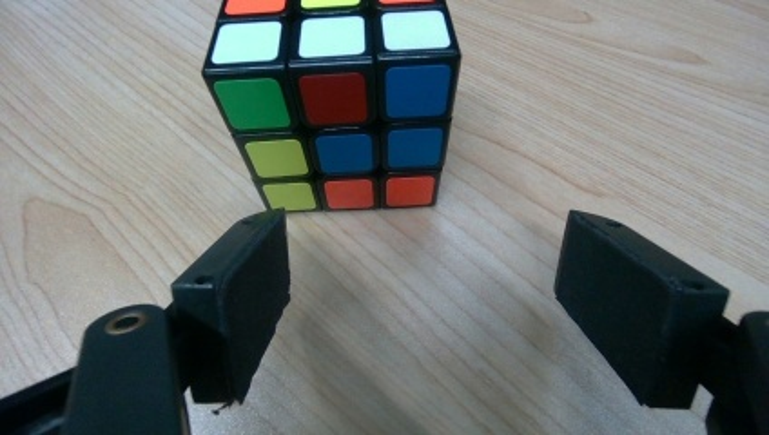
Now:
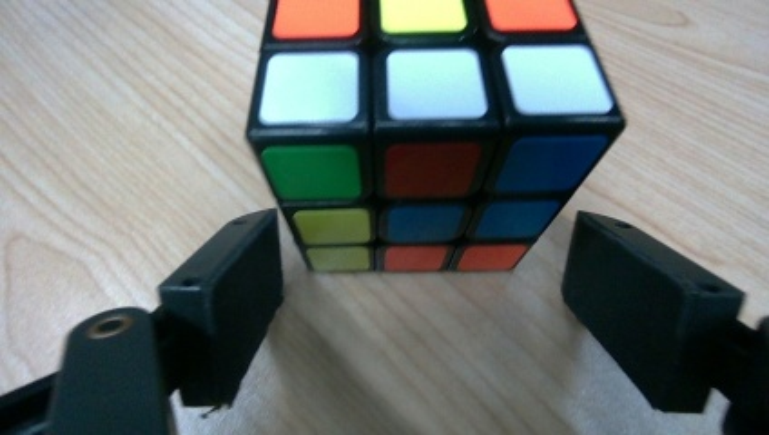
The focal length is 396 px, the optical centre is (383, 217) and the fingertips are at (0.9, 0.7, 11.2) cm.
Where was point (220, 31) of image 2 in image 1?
[202, 41]
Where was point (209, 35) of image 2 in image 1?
[193, 44]
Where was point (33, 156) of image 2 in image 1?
[46, 140]
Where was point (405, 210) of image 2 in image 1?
[327, 138]
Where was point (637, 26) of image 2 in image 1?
[549, 23]
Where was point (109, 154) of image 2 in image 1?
[109, 136]
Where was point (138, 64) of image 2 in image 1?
[134, 68]
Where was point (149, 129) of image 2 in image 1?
[142, 116]
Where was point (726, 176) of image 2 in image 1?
[613, 132]
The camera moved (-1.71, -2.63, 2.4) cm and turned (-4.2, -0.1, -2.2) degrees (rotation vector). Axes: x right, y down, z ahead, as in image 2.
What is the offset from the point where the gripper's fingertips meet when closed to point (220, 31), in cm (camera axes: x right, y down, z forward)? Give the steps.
Same point in image 1: (202, 41)
Lens distortion: small
Corrected for the turn = (202, 41) rotated by (4.2, 0.1, 2.2) degrees = (204, -2)
Disparity in y = -2 - 31 = -33 px
Pixels from centre = -2 - 217 = -219 px
Depth = (focal length * move down - pixels from centre * move ahead) / disparity = (396 * (-2.63) - (-219) * 2.4) / (-33) = (-1041.48 - (-525.6)) / (-33) = -515.88 / (-33) = 15.6 cm
Right of the camera = (x - centre x) * depth / focal length = (220 - 383) * 15.6 / 396 = -6.4 cm
Down from the camera = (y - centre y) * depth / focal length = (31 - 217) * 15.6 / 396 = -7.3 cm
From the fingertips = (right, down, depth) - fingertips = (-6.4, -7.3, 15.6) - (0.9, 0.7, 11.2) = (-7.3, -8.0, 4.4) cm
Would the fingertips close on that exact spot? no
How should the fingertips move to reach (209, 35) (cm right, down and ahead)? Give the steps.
Same point in image 1: (193, 44)
Lens distortion: small
Corrected for the turn = (193, 44) rotated by (4.2, 0.1, 2.2) degrees = (195, 1)
Disparity in y = 1 - 35 = -34 px
Pixels from centre = 1 - 217 = -216 px
Depth = (focal length * move down - pixels from centre * move ahead) / disparity = (396 * (-2.63) - (-216) * 2.4) / (-34) = (-1041.48 - (-518.4)) / (-34) = -523.08 / (-34) = 15.4 cm
Right of the camera ≈ -6.9 cm
Down from the camera ≈ -7.2 cm
From the fingertips = (right, down, depth) - fingertips = (-6.9, -7.2, 15.4) - (0.9, 0.7, 11.2) = (-7.8, -7.9, 4.2) cm
Would the fingertips close on that exact spot? no
